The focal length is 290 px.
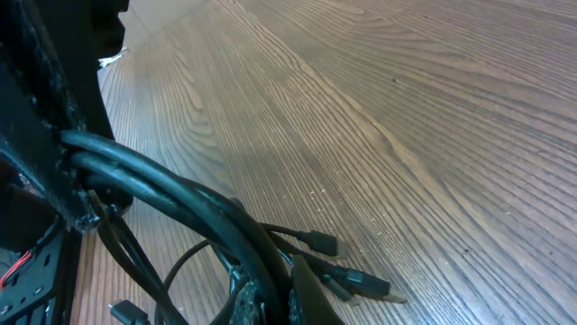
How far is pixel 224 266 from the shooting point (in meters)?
0.25

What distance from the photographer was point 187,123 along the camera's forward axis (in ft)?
1.43

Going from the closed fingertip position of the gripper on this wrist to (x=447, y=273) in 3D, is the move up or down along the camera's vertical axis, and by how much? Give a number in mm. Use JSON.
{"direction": "down", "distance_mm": 41}

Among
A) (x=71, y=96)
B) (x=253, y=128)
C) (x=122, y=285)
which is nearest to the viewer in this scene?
(x=71, y=96)

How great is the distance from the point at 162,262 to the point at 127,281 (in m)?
0.04

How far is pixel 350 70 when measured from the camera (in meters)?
0.36

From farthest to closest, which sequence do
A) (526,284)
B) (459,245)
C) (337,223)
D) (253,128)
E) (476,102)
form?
(253,128)
(476,102)
(337,223)
(459,245)
(526,284)

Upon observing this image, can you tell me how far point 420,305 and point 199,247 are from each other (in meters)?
0.20

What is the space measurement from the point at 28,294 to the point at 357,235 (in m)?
0.34

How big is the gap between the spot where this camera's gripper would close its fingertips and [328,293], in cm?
13.9

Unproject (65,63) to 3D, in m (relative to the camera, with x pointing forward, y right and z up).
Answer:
(0.072, -0.055, 0.024)

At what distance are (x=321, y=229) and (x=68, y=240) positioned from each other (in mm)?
301

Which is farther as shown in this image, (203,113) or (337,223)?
(203,113)

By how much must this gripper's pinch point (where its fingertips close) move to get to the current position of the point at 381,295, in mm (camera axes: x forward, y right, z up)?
(105, 66, -57)

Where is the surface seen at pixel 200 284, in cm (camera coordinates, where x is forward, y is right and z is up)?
(26.0, -7.7, -11.0)

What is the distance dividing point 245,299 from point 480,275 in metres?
0.19

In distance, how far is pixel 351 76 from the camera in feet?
1.18

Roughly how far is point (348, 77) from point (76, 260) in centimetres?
38.8

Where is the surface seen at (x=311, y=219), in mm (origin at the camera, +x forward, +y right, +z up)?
(258, 22, -52)

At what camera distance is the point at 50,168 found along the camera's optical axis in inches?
2.76

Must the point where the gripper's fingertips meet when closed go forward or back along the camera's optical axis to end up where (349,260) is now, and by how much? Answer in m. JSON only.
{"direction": "forward", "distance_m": 0.129}

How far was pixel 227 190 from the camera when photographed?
12.57 inches

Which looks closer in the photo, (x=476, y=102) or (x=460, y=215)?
(x=460, y=215)

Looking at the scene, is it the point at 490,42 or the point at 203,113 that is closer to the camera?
the point at 490,42

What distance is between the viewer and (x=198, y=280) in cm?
26.3

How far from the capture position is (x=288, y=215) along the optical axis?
0.27 metres

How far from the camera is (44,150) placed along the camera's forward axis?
0.228 feet
